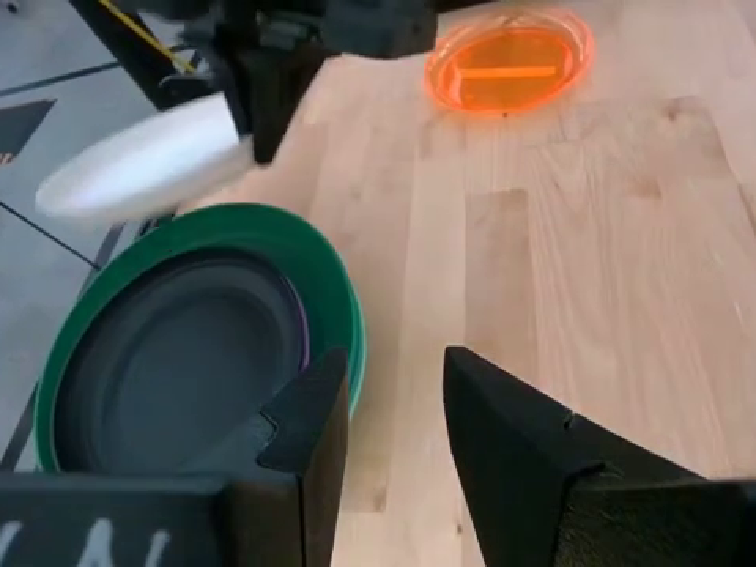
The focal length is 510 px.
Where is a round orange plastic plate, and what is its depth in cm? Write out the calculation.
Position in the image: (507, 60)
Edges: (427, 62), (589, 62)
Size in pixels = 589 - 427 = 162 px
True size ≈ 15.8 cm
Depth = focal length × true size / size in pixels = 510 × 15.8 / 162 = 49.7 cm
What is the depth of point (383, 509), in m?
0.312
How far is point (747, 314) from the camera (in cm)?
30.7
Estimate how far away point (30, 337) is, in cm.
185.2
